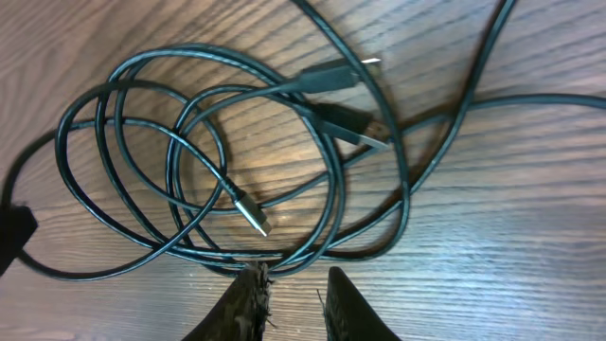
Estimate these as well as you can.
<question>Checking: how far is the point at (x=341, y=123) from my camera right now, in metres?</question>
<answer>around 0.155 metres</answer>
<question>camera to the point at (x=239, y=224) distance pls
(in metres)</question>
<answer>around 0.215 metres</answer>
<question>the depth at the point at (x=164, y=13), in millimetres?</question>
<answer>around 186 millimetres</answer>
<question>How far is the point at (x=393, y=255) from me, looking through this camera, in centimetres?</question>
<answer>around 17.6 centimetres</answer>
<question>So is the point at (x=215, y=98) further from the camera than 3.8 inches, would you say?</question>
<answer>yes</answer>
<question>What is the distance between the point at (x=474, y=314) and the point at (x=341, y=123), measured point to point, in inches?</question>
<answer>around 5.1 inches</answer>
